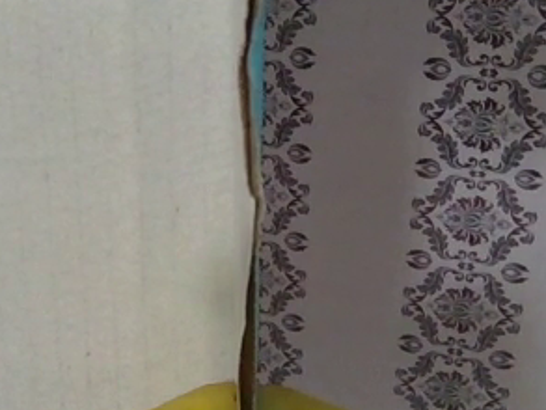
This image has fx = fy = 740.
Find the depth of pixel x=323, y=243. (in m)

0.470 metres

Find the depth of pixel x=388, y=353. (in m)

0.487 metres

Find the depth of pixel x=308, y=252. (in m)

0.475 metres

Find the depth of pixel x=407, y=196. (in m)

0.443 metres

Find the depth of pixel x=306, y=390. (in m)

0.515 metres

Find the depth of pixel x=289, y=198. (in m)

0.464 metres

